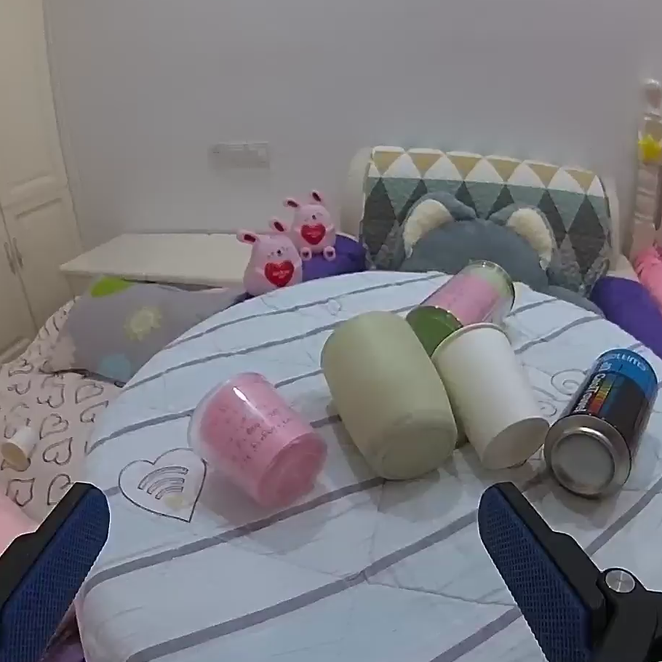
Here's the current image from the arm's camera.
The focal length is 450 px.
Question: What is the true length of the pink cup at (246, 431), not its size in pixels?
(A) 16.3 cm
(B) 8.6 cm
Answer: (B) 8.6 cm

Question: How wide is the pink cup at (246, 431), for grasping purposes?
(A) 21.0 cm
(B) 5.7 cm
(C) 10.9 cm
(D) 40.4 cm
Answer: (B) 5.7 cm

Question: Say the depth of the pink cup at (246, 431).
(A) 18.1 cm
(B) 25.6 cm
Answer: (B) 25.6 cm

Question: is the green cup at (387, 388) thinner than 10 cm across
(A) No
(B) Yes
Answer: (B) Yes

